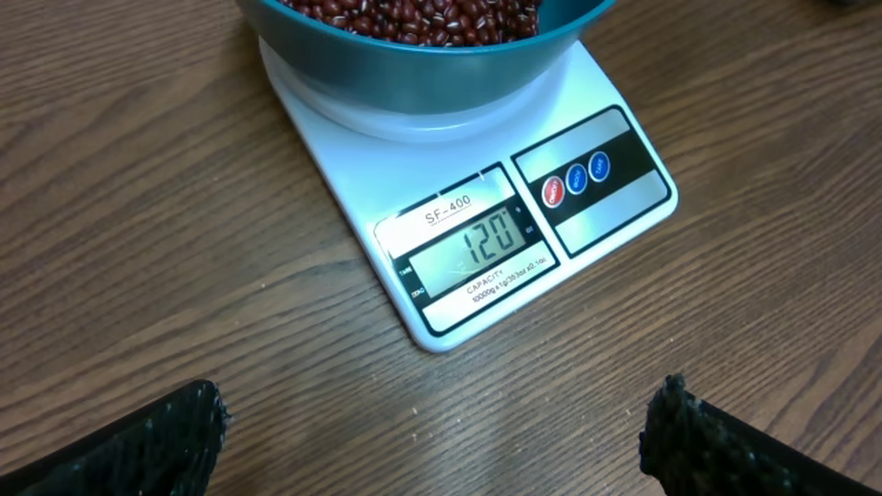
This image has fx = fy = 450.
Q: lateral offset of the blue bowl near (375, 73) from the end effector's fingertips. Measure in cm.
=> left 2.1 centimetres
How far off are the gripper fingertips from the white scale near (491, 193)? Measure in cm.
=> 12.8 centimetres
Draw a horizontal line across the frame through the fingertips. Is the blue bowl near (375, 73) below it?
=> no
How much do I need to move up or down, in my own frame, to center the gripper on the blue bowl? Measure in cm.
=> up 6.0 centimetres
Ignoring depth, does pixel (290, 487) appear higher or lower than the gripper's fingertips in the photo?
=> lower
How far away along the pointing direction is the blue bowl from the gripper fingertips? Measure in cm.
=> 8.1 centimetres
